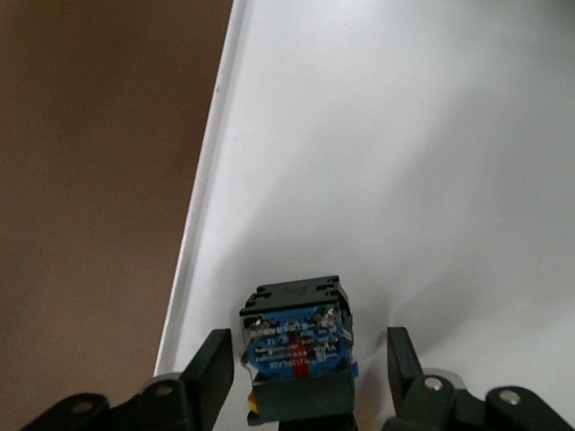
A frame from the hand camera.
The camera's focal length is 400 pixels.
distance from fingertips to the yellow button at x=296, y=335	0.032 m
